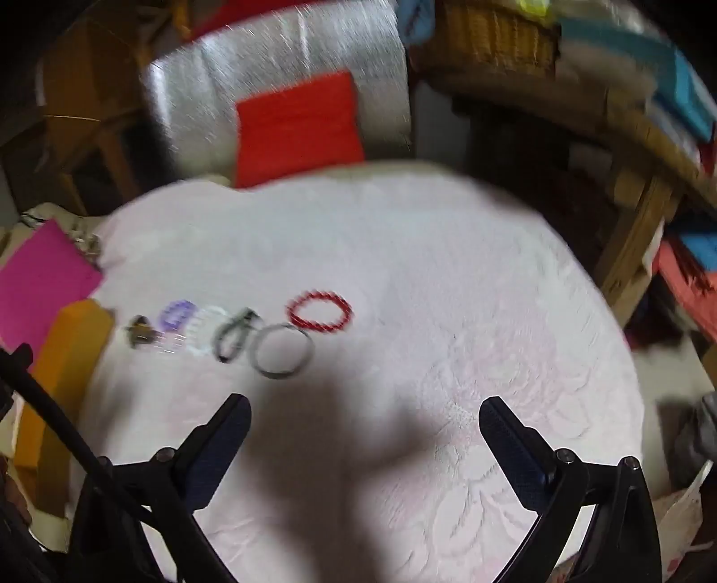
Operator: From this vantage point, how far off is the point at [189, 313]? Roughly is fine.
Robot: 31 centimeters.
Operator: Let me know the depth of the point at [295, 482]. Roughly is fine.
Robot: 18 centimeters.
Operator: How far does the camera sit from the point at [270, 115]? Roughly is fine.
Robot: 68 centimeters.
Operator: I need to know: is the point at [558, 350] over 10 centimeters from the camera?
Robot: Yes.
